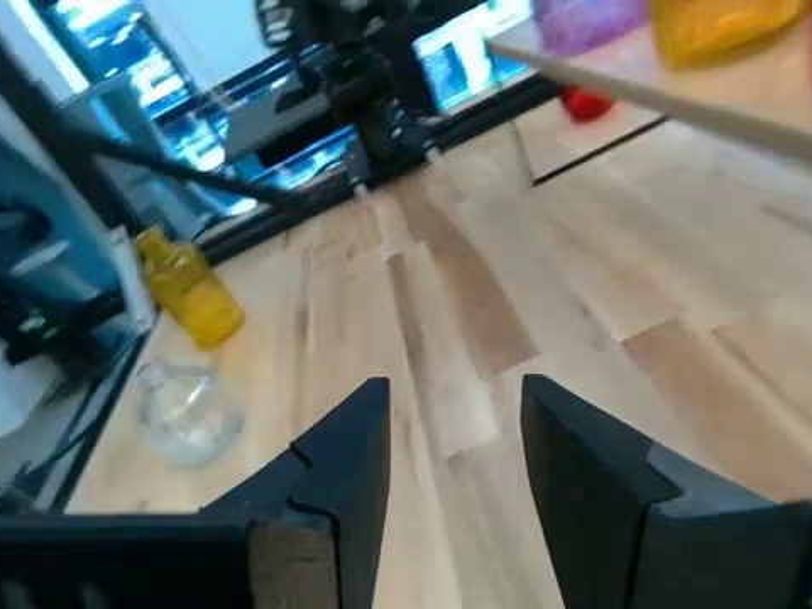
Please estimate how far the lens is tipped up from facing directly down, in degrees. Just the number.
60

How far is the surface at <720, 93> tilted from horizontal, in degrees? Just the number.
1

